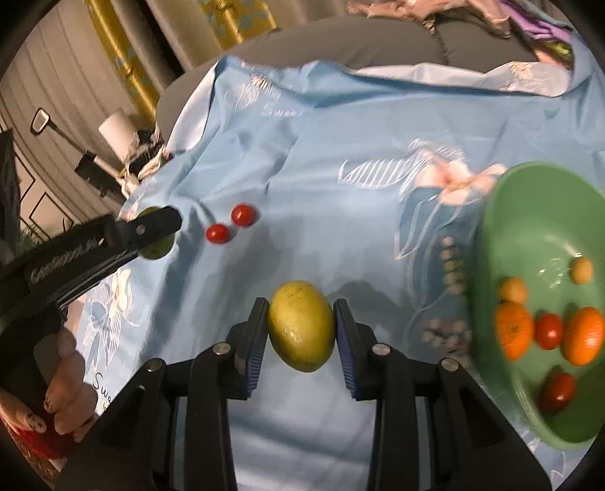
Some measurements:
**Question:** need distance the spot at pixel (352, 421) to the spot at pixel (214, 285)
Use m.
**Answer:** 0.189 meters

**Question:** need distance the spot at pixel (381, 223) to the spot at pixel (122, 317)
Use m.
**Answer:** 0.366 meters

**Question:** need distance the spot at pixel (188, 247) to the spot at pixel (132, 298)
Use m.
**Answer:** 0.131 meters

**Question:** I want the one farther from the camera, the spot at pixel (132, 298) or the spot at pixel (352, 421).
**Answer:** The spot at pixel (132, 298)

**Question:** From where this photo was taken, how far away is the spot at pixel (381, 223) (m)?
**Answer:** 0.213 meters

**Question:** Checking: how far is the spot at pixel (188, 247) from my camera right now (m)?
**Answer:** 0.261 meters

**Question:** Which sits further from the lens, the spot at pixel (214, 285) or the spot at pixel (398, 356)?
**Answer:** The spot at pixel (214, 285)

